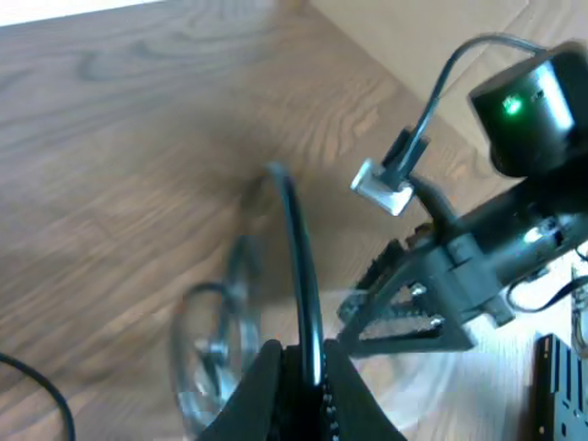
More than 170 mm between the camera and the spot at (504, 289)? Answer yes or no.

yes

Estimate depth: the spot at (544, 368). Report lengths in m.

0.511 m

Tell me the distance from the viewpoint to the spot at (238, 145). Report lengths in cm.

48.7 cm

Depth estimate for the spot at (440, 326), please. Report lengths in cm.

23.4 cm

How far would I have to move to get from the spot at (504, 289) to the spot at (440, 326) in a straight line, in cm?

4.7 cm

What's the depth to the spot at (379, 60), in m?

0.819 m

